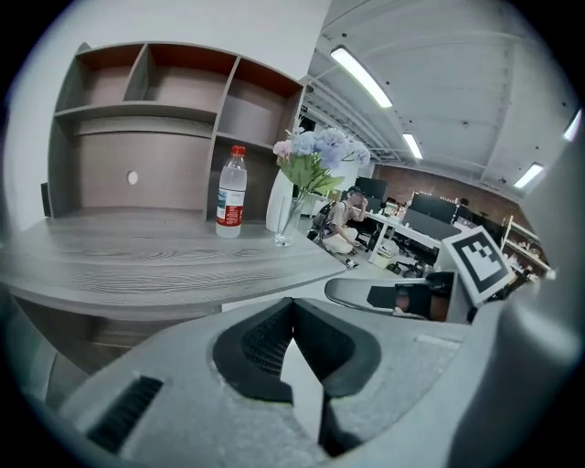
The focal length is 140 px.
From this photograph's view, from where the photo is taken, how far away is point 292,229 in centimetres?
39.1

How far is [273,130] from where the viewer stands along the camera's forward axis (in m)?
0.497

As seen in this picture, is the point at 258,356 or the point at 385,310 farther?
the point at 385,310

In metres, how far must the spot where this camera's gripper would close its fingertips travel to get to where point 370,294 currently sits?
0.063

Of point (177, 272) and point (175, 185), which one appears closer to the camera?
point (177, 272)

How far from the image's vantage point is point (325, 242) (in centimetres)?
200.8

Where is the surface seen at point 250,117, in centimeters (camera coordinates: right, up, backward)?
(-16.5, 44.2, -43.4)

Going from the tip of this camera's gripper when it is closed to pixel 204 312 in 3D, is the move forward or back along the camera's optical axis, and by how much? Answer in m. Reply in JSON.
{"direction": "forward", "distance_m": 0.098}

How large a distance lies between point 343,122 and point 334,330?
447.0cm

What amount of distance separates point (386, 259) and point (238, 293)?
2.425 meters

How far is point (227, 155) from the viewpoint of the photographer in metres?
0.465

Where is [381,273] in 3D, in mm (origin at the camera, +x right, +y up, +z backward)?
(1356, -657, -1863)

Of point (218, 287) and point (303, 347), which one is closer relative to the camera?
point (303, 347)

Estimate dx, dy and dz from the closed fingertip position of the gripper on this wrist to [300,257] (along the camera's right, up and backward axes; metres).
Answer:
(0.009, -0.012, -0.232)

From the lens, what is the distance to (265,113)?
17.82 inches

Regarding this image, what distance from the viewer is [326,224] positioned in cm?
199.7

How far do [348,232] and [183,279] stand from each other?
2.014 m

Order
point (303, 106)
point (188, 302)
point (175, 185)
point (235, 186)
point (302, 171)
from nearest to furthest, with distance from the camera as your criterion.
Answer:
point (188, 302) < point (302, 171) < point (235, 186) < point (175, 185) < point (303, 106)

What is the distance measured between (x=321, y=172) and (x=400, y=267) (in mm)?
2865

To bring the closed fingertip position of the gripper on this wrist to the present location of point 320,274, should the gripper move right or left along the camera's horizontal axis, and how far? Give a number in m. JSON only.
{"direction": "right", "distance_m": 0.051}

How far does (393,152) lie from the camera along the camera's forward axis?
3566mm

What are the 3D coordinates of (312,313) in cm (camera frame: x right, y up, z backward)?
(1.2, -5.3, -8.0)

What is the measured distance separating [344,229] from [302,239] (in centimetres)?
158.9

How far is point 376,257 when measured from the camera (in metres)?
2.094

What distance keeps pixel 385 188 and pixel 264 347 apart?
2.627 metres

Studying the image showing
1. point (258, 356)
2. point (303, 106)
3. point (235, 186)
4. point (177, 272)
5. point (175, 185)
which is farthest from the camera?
point (303, 106)

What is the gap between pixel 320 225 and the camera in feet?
6.727
